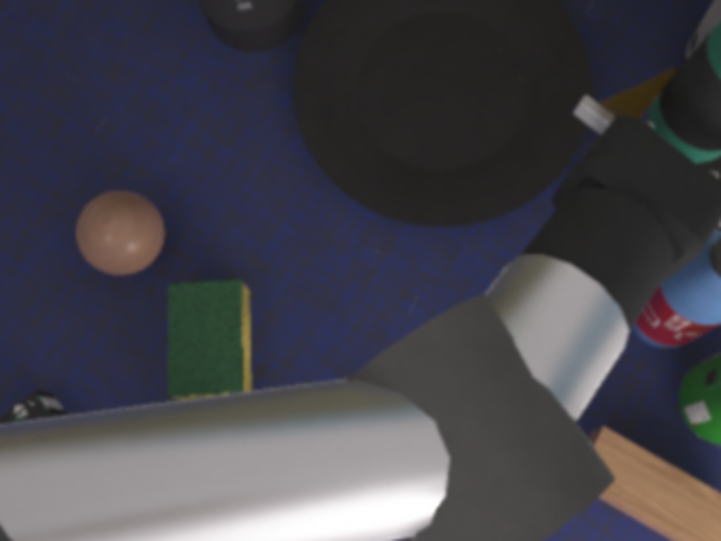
From where the picture was taken, the block at pixel (666, 497) is about 26.6 in away.
From where the picture was taken, the spot at pixel (124, 257) is about 29.1 in away.
From where the picture was taken, the bottle at pixel (702, 291) is about 23.8 in away.
From where the picture was taken, the sponge at pixel (208, 338) is about 29.0 in away.
From where the picture was taken, the spot at pixel (707, 493) is about 26.5 in away.
From where the picture was taken, the spot at pixel (499, 28) is about 32.0 in away.
